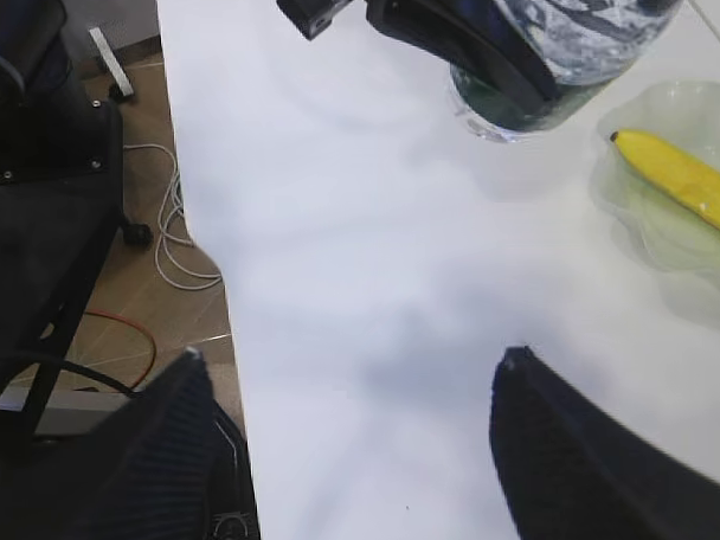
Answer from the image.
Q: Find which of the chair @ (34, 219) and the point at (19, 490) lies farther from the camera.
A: The chair @ (34, 219).
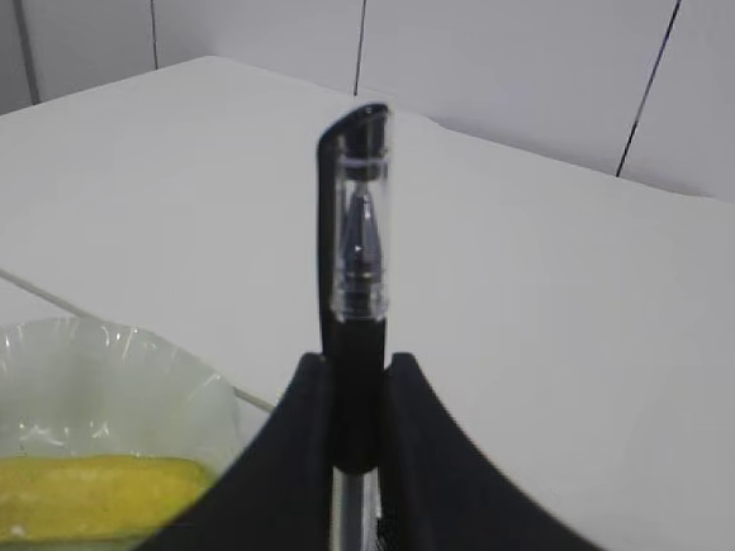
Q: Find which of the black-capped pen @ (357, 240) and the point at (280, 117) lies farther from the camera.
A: The point at (280, 117).
